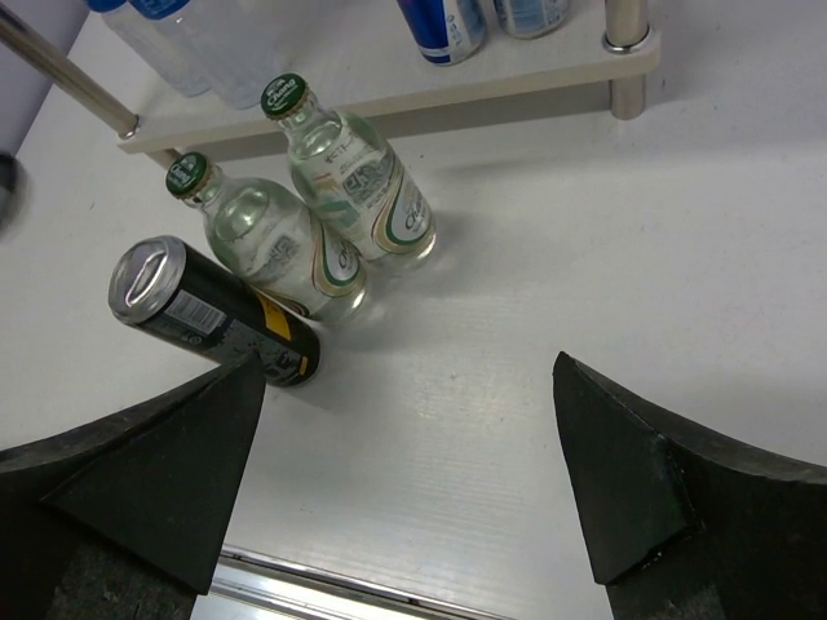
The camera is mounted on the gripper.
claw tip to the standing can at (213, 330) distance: 19.2 cm.
